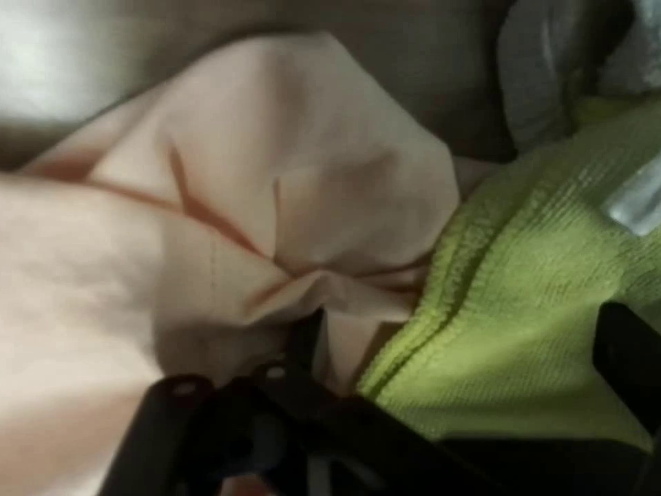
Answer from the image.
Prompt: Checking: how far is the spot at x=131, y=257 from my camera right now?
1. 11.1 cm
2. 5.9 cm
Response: 1

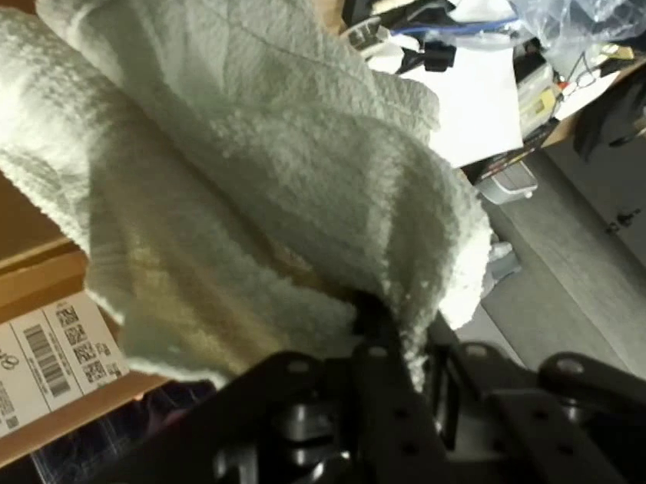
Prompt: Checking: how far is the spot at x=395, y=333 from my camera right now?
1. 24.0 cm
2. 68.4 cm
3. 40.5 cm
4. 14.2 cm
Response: 4

